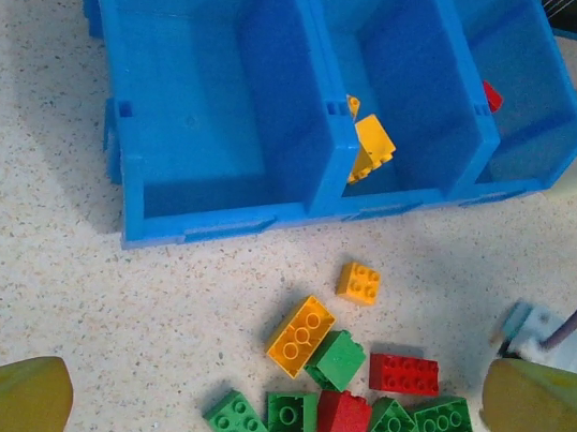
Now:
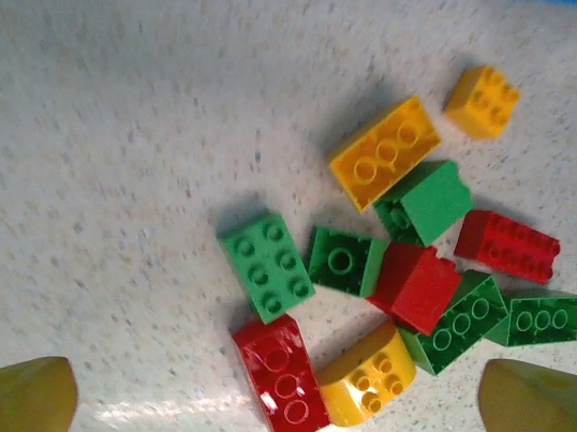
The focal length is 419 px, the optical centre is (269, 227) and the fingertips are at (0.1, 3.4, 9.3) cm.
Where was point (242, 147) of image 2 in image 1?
[210, 352]
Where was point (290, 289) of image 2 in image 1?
out of view
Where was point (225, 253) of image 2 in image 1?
[210, 427]
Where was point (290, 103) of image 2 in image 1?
[235, 316]
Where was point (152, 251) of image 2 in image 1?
out of view
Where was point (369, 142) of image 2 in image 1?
[290, 330]
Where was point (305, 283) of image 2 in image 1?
out of view
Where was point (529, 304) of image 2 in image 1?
[429, 413]
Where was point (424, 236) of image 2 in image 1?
[338, 385]
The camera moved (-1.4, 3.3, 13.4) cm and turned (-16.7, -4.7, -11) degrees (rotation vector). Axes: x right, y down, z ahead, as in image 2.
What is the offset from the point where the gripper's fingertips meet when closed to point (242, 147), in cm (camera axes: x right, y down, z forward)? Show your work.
Match in image 1: (210, 352)
Lens distortion: small
Corrected for the turn = (210, 352) rotated by (16.7, 4.7, 11) degrees = (236, 217)
Shift in y = 217 − 147 = 70 px
Pixels from centre = 217 − 227 = -10 px
Depth = (focal length × move down − pixels from centre × move ahead) ÷ shift = (419 × 3.3 − (-10) × 13.4) ÷ 70 = (1382.7 − (-134)) ÷ 70 = 1516.7 ÷ 70 = 21.7 cm
Right of the camera = (x − centre x) × depth ÷ focal length = (242 − 269) × 21.7 ÷ 419 = -1.4 cm
Down from the camera = (y − centre y) × depth ÷ focal length = (147 − 227) × 21.7 ÷ 419 = -4.1 cm
Offset = (right, down, depth) − fingertips = (-1.4, -4.1, 21.7) − (0.1, 3.4, 9.3) = (-1.5, -7.5, 12.4) cm
Would the fingertips close on that exact spot? no
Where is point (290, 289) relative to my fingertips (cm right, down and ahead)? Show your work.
Match in image 1: out of view, so can't triangulate
Depth by eye ≈ 21.2 cm
Right of the camera = (x − centre x) × depth ÷ focal length = (290 − 269) × 21.2 ÷ 419 = 1.1 cm
Down from the camera = (y − centre y) × depth ÷ focal length = (289 − 227) × 21.2 ÷ 419 = 3.1 cm
Offset = (right, down, depth) − fingertips = (1.1, 3.1, 21.2) − (0.1, 3.4, 9.3) = (1.0, -0.3, 11.9) cm
Would the fingertips close on that exact spot? no
